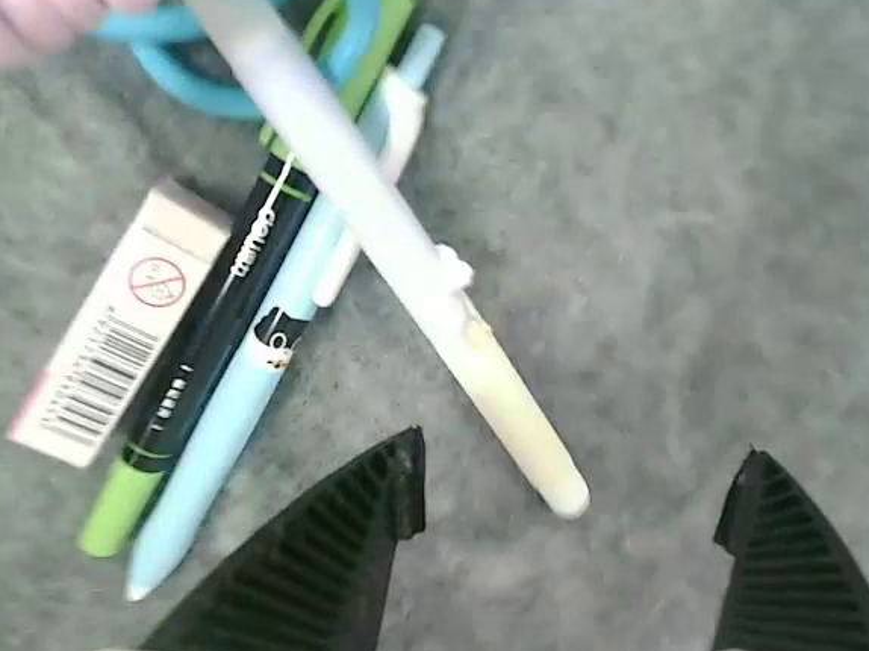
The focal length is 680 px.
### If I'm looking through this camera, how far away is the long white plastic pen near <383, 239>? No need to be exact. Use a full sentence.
From the lens, the long white plastic pen near <383, 239> is about 13 cm away.

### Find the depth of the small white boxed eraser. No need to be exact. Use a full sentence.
Along the camera's viewing axis, the small white boxed eraser is 13 cm out.

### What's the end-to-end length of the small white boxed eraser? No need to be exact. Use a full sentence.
Measured along its longest side, the small white boxed eraser is about 6 cm.

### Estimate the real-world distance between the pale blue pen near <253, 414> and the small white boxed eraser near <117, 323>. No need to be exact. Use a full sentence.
Between the pale blue pen near <253, 414> and the small white boxed eraser, the distance is 3 cm.

